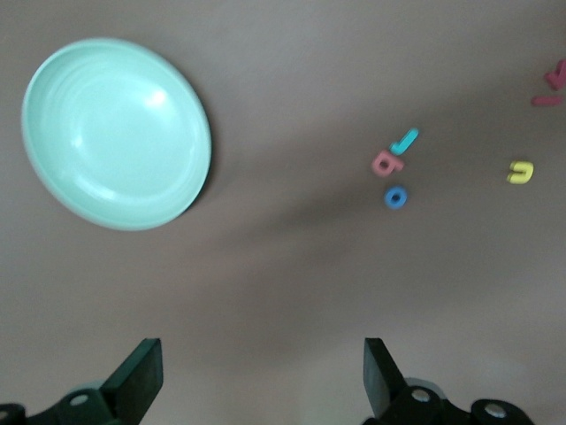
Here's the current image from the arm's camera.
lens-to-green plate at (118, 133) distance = 38.0 cm
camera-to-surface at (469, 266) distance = 44.7 cm
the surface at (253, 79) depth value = 36.6 cm
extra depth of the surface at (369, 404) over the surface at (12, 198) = 11.8 cm
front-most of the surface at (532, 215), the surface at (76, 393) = the surface at (76, 393)
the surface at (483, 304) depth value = 46.7 cm
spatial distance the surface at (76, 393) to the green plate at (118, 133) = 33.6 cm
